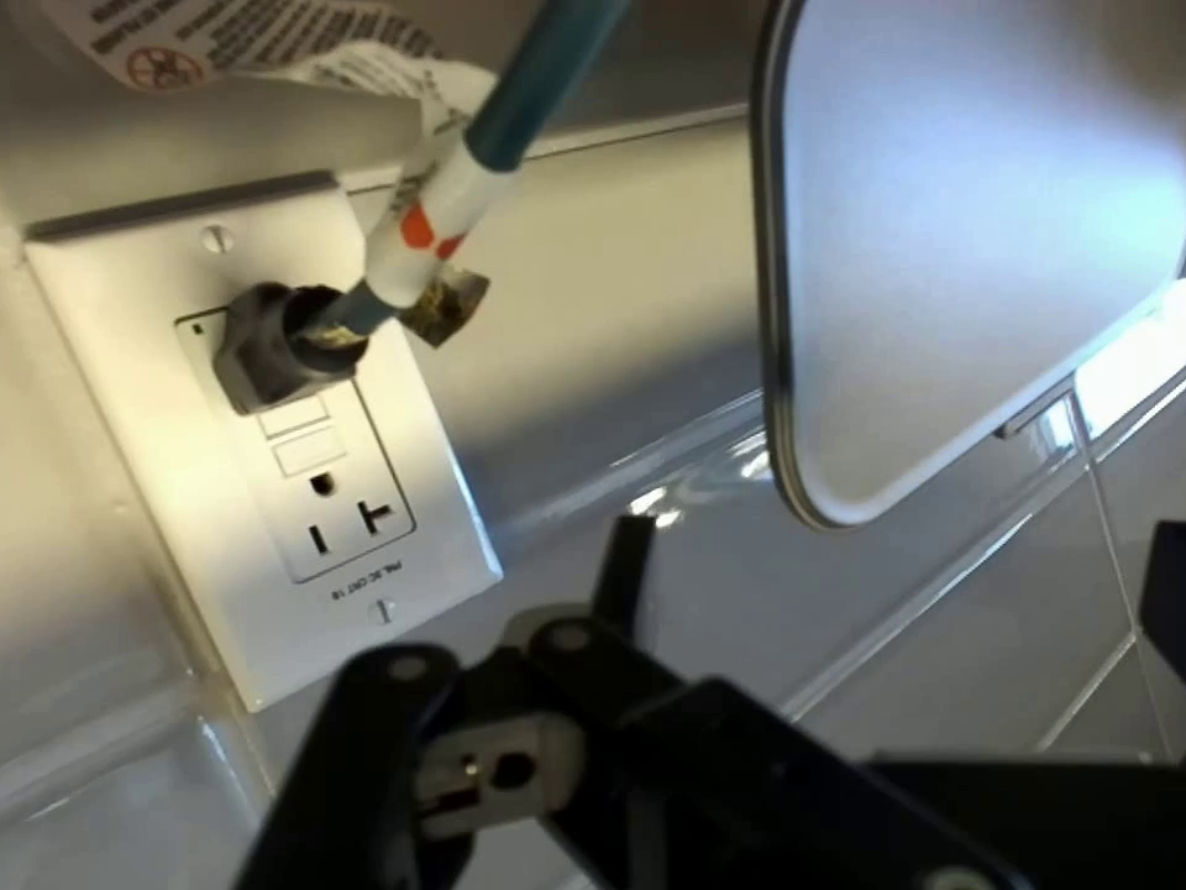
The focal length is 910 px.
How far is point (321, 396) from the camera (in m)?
0.21
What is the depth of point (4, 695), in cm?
17.5
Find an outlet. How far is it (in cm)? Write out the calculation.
Pixel: (307, 496)
Endpoints: (136, 479), (409, 351)
Apparent size = √((409 - 136)² + (479 - 351)²) = 302 px
Actual size ≈ 6.4 cm
Distance = focal length × actual size / apparent size = 910 × 6.4 / 302 = 19.3 cm
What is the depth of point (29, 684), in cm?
17.7
